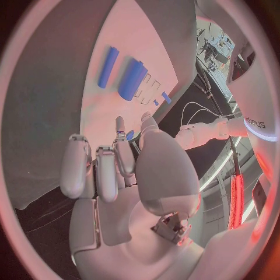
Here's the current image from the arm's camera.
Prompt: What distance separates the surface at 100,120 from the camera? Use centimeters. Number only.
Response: 17.6

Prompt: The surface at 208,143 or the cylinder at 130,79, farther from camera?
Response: surface at 208,143

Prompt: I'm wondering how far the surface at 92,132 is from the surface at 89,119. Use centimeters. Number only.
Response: 4.4

